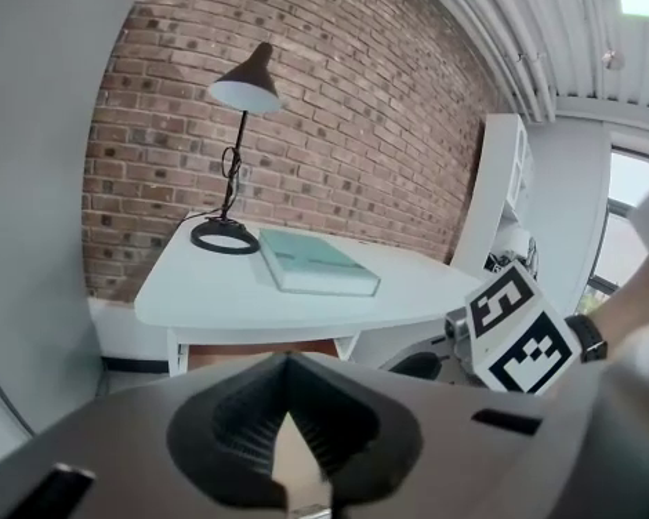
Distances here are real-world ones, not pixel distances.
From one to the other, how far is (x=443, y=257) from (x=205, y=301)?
5.779 ft

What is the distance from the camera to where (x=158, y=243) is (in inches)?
22.60

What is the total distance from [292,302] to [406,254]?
917 mm

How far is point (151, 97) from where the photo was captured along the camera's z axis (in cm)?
40.2

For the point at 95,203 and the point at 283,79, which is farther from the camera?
the point at 283,79

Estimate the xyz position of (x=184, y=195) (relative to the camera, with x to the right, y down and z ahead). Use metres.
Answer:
(-0.458, -0.216, 0.573)

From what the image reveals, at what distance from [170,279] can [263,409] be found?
0.653 feet

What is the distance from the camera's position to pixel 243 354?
37.5 cm

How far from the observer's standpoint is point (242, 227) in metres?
0.468

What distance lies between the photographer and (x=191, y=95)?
46.8 cm

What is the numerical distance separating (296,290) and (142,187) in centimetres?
63.8

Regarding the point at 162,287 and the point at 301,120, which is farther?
the point at 301,120

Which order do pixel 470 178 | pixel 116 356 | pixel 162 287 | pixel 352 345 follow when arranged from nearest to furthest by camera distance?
pixel 162 287
pixel 352 345
pixel 116 356
pixel 470 178

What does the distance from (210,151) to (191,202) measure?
18.6 cm

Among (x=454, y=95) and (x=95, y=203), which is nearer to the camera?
(x=95, y=203)

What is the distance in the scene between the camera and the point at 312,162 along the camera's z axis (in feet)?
2.540

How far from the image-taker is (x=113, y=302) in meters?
0.532

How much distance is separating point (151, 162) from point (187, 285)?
1.903 feet

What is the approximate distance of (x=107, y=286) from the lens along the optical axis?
0.506 metres

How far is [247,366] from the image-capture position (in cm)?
8.5

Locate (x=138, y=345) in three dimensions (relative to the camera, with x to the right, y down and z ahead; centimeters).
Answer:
(-74.7, 37.2, 61.6)

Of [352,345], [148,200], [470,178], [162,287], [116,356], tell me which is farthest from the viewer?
[470,178]

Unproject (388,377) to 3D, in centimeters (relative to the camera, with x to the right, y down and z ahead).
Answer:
(2.8, 4.8, 8.0)
